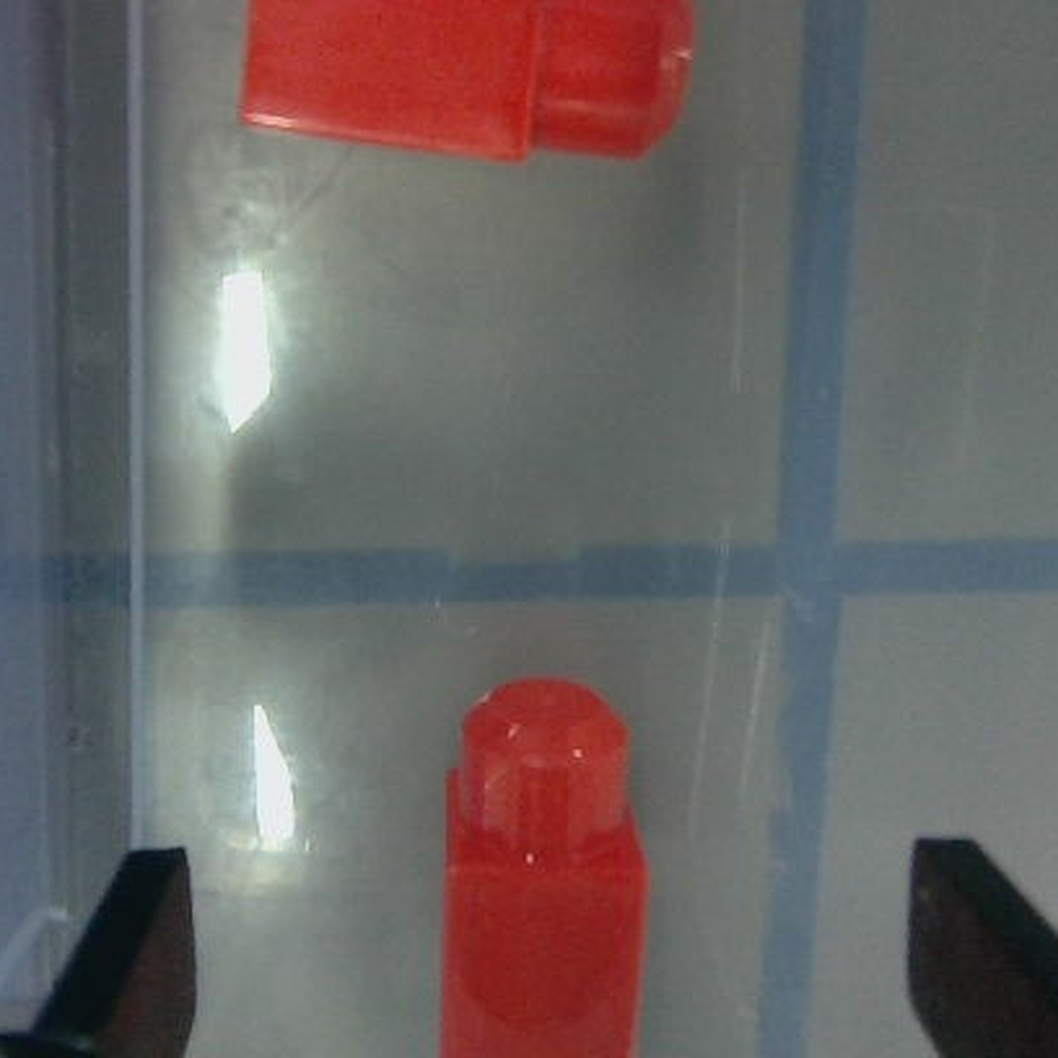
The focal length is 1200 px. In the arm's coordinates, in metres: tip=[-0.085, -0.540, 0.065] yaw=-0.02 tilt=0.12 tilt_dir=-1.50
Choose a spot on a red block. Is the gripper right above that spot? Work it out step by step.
Red block: pixel (545, 877)
Going straight down, the gripper lands at: (521, 724)
Gap right in the picture ≈ 0.003 m
Gap up in the picture ≈ -0.022 m
Picture right, in the arm's axes = (cos(yaw), sin(yaw)) = (cos(-0.02), sin(-0.02)) = (1.000, -0.020)
Picture up, in the arm's axes = (-sin(yaw), cos(yaw)) = (0.020, 1.000)
Move = gap right × picture right + gap up × picture up = 0.003 × (1.000, -0.020) + (-0.022) × (0.020, 1.000) = (0.003, -0.022) m
Target = tip + move = (-0.085, -0.540) + (0.003, -0.022) = (-0.082, -0.562) m
Distance to move = √(0.003² + (-0.022)²) = 0.022 m
Lined up (within 0.02 m)? 0.022 ≥ 0.02, so no
